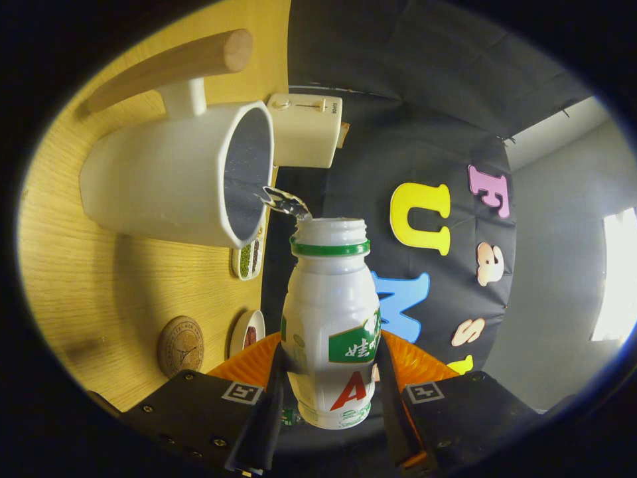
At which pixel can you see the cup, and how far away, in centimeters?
(172, 179), 5.7 centimeters

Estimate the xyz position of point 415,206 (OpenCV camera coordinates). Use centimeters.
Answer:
(40.7, -16.3, 84.5)

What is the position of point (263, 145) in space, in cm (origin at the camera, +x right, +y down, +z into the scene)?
(-3.3, -6.2, 11.3)

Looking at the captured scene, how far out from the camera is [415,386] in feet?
0.200

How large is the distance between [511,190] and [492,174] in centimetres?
21.7

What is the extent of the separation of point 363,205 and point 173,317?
0.761 m

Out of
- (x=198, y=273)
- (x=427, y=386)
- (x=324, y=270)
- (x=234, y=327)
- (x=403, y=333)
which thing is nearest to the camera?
(x=427, y=386)

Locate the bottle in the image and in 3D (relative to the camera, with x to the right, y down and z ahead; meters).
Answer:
(332,312), at (0.006, 0.039, 0.095)

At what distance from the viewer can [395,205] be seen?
0.834 meters

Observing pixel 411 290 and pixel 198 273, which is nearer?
pixel 198 273

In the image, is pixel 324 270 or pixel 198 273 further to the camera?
pixel 198 273

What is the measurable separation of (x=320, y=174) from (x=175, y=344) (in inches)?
31.23

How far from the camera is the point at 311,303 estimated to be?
0.321ft

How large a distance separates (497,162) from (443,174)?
1.952ft

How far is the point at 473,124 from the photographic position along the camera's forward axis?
0.962 meters

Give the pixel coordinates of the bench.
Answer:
(79, 278)

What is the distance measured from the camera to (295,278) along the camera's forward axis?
107mm

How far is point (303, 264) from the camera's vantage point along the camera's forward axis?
104 millimetres

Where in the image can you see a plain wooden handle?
[185, 64]

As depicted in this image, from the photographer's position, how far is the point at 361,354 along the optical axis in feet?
0.314

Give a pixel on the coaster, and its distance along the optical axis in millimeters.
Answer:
[180,345], 156 millimeters

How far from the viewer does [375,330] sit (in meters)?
0.103
